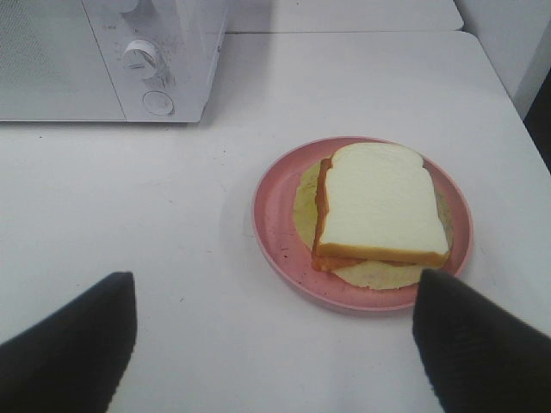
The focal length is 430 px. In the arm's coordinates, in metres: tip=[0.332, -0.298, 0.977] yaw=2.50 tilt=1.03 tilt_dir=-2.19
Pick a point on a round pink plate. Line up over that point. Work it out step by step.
Round pink plate: pixel (276, 226)
Spot straight below the gripper: below the image
Gap right in the image ≈ -0.002 m
Gap up in the image ≈ 0.183 m
Image right, in the arm's axes = (cos(yaw), sin(yaw)) = (cos(2.50), sin(2.50)) = (-0.801, 0.598)
Image up, in the arm's axes = (-sin(yaw), cos(yaw)) = (-0.598, -0.801)
Move = gap right × image right + gap up × image up = -0.002 × (-0.801, 0.598) + 0.183 × (-0.598, -0.801) = (-0.108, -0.148) m
Target = tip + move = (0.332, -0.298) + (-0.108, -0.148) = (0.224, -0.446) m
Length of the move = √((-0.108)² + (-0.148)²) = 0.183 m
Lined up before the move (within 0.02 m)? 0.183 ≥ 0.02, so no
